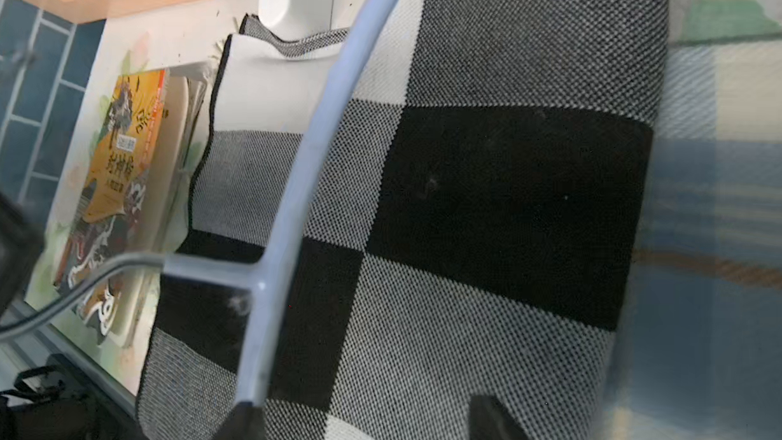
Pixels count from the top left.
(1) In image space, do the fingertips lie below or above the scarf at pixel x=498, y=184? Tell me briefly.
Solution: In the shot, the fingertips are below the scarf at pixel x=498, y=184.
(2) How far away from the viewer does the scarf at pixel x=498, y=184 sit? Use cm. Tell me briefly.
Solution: Roughly 19.8 centimeters.
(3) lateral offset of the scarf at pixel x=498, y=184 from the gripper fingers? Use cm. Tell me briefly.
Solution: 6.5 centimeters right.
